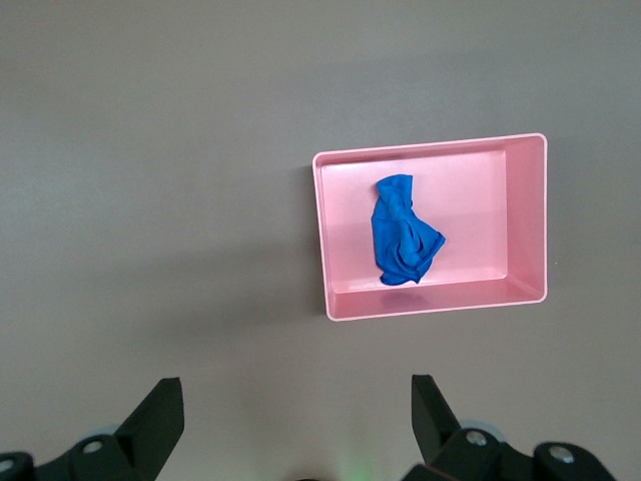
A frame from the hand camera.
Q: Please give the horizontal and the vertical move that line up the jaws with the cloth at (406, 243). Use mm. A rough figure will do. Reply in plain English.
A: Adjust 138 millimetres right and 10 millimetres up.
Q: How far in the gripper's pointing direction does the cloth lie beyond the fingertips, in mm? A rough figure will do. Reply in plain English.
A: 417 millimetres more.
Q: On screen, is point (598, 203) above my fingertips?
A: Yes.
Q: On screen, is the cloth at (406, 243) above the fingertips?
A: Yes.
